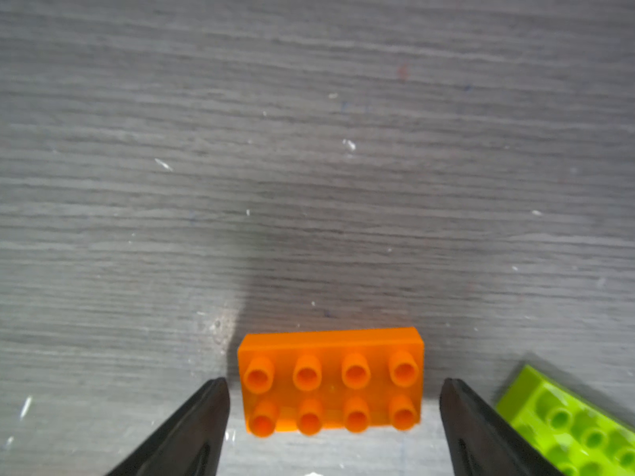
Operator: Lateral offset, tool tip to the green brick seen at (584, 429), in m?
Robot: 0.084 m right
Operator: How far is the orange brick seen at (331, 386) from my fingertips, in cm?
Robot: about 0.9 cm
